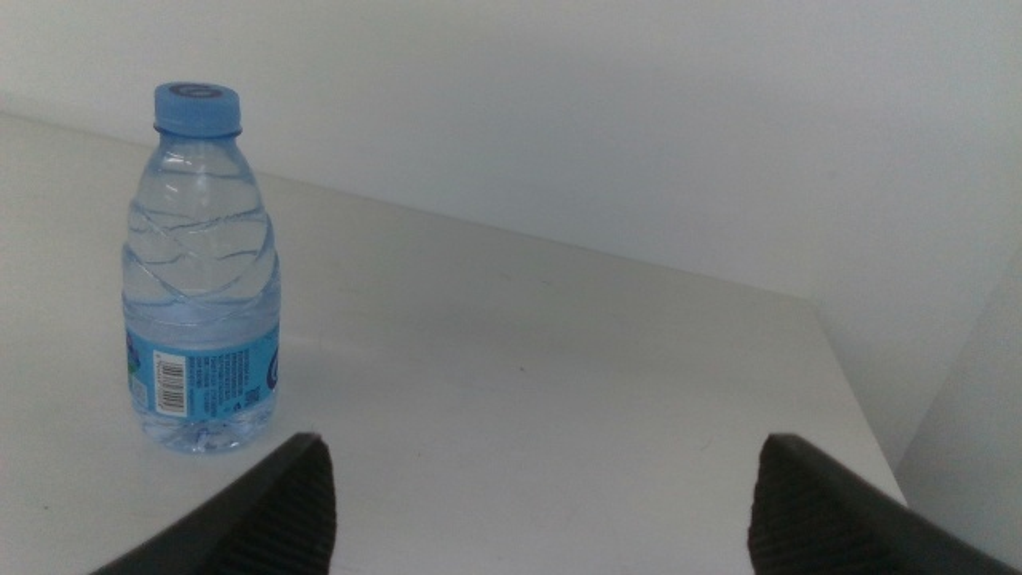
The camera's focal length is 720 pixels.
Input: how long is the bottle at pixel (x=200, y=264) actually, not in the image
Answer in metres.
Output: 0.167 metres
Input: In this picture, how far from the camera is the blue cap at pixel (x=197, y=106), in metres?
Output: 0.284 metres
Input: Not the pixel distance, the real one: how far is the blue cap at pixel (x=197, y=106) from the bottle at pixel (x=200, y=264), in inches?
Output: 2.6 inches
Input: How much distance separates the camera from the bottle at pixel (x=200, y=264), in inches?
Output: 12.0 inches
